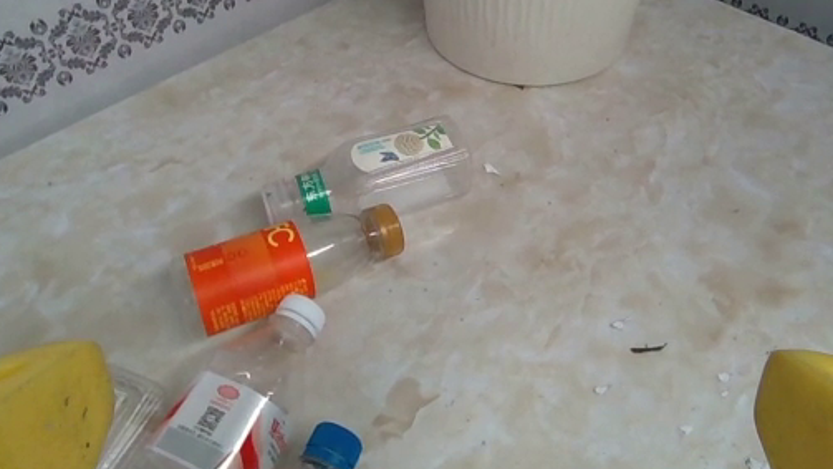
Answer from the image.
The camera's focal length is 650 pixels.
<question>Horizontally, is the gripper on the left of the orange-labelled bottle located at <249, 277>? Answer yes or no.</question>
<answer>No</answer>
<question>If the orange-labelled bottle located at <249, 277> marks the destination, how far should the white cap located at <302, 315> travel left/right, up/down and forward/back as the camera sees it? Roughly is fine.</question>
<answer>Left 4 centimeters, up 2 centimeters and forward 1 centimeter</answer>
